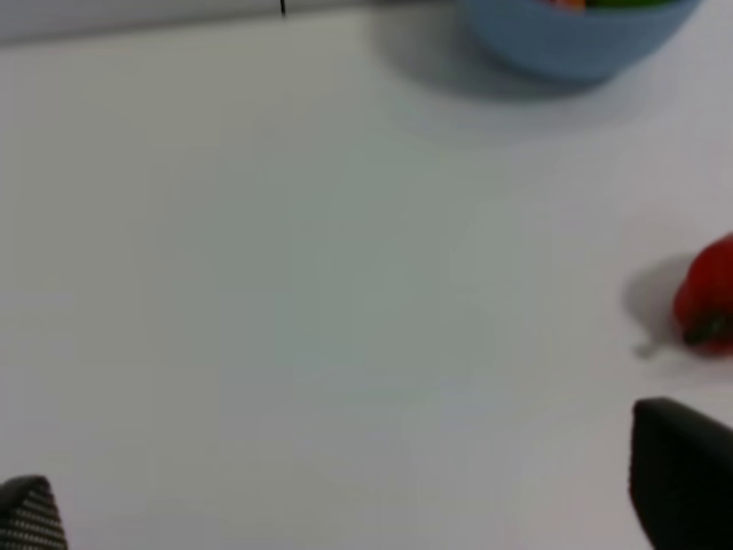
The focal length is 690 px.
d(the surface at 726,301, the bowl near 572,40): 22.2 cm.
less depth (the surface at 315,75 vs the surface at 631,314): The surface at 631,314.
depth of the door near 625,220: Door not found.
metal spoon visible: No.
